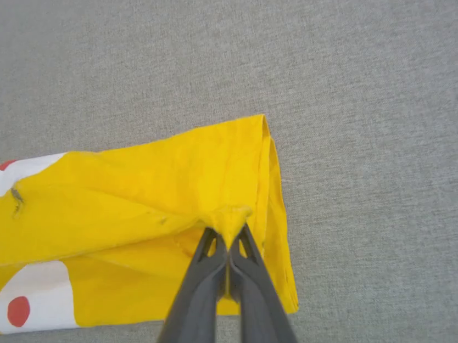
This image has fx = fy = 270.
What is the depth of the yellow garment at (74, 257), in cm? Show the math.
Physical size ~ 11.4 cm
Opposite edges: (64, 154), (82, 326)
Apparent size = sqrt((82 - 64)**2 + (326 - 154)**2) = 173 px
Depth = focal length * physical size / apparent size = 270 * 11.4 / 173 = 17.8 cm
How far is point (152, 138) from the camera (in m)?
0.185
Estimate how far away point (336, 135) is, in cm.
15.1
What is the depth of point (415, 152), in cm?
13.9
